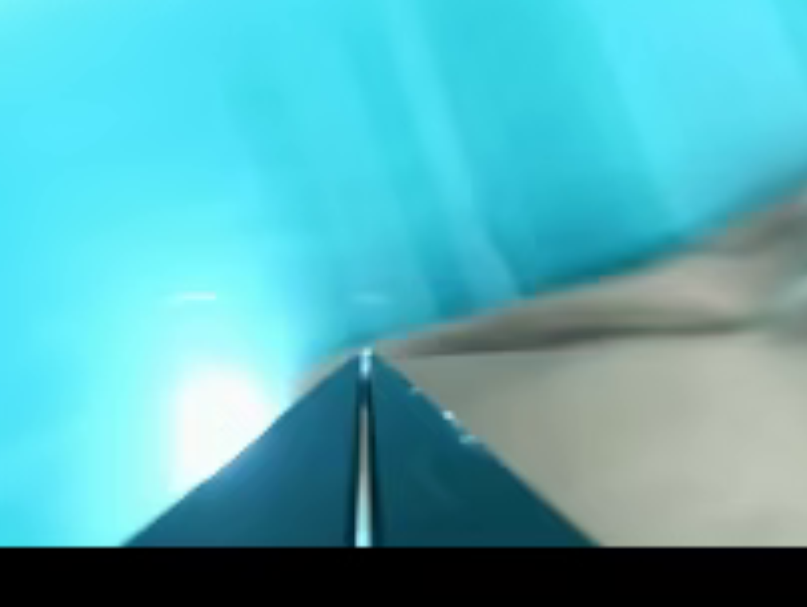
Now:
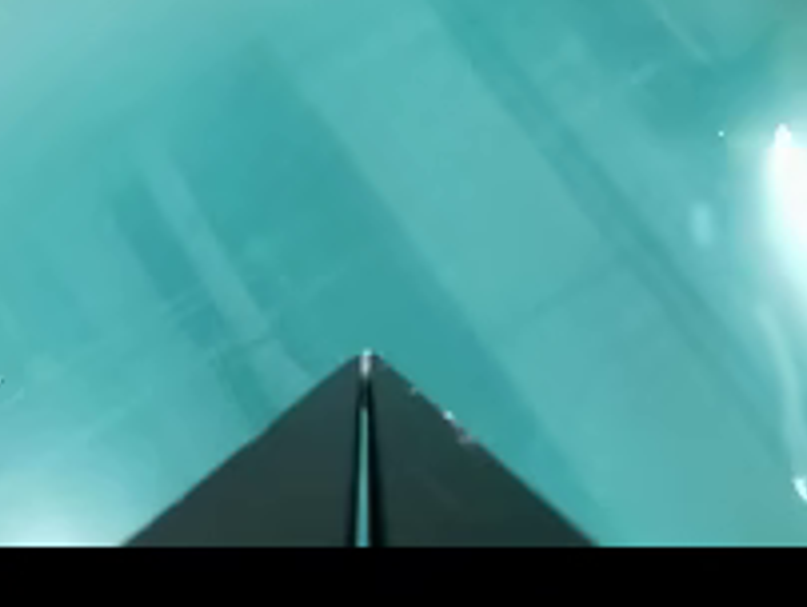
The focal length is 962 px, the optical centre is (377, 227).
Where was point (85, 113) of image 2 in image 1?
[520, 12]
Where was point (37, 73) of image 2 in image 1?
out of view
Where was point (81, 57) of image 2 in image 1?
out of view
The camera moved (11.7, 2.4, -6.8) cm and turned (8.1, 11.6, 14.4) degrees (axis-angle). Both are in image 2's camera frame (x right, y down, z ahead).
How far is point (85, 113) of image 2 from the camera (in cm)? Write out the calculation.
Match in image 1: (520, 12)
Lens distortion: small
Without the rotation = (520, 12) rotated by (-8.1, -11.6, -14.4) degrees = (285, 147)
Parallax in x = 285 - 85 = 200 px
Pixels from centre = 285 - 377 = -92 px
Depth = (focal length · move right - pixels from centre · move ahead) / parallax = (962 · 11.7 - (-92) · (-6.8)) / 200 = (11255.4 - 625.6) / 200 = 10629.8 / 200 = 53.1 cm
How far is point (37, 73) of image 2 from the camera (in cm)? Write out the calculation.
Match in image 1: out of view, so can't triangulate
Estimated depth ≈ 53.4 cm
